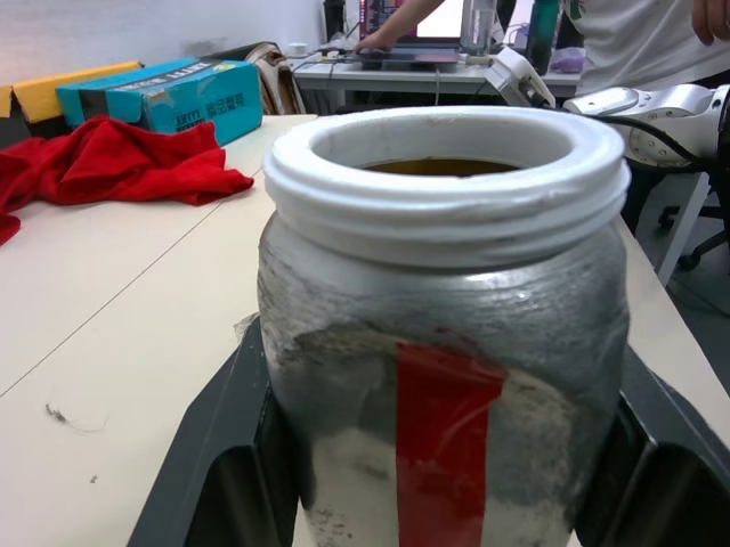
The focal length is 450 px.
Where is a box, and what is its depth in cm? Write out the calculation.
Pixel: (168, 97)
Edge pixels: (58, 88), (261, 105)
Apparent size = √((261 - 58)² + (105 - 88)²) = 204 px
Real size ≈ 29.8 cm
Depth = focal length · real size / apparent size = 450 · 29.8 / 204 = 65.7 cm
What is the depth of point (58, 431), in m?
0.242
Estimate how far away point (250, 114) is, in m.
0.771
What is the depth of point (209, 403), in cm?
6.4
